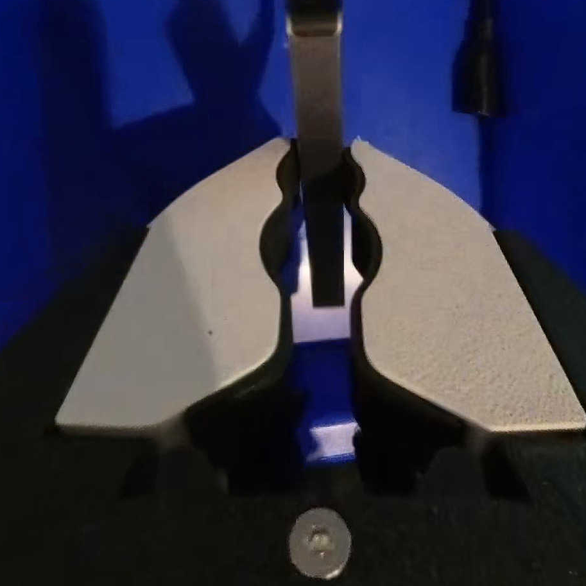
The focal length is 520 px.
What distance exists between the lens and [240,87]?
0.20m

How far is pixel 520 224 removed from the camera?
0.687ft

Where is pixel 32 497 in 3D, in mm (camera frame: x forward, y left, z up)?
(63, 27, -20)

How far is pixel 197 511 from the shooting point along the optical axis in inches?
2.23

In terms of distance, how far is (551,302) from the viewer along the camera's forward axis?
0.08 meters

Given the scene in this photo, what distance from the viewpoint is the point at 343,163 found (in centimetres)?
11.4

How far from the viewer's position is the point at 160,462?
0.07 meters

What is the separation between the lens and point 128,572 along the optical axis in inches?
2.11

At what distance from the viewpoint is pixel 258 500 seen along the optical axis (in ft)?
0.19

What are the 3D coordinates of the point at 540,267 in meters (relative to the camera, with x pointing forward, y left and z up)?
(0.085, -0.042, 0.005)

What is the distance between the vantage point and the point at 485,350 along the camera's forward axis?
73mm

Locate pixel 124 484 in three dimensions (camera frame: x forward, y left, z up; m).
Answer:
(0.064, 0.018, -0.019)
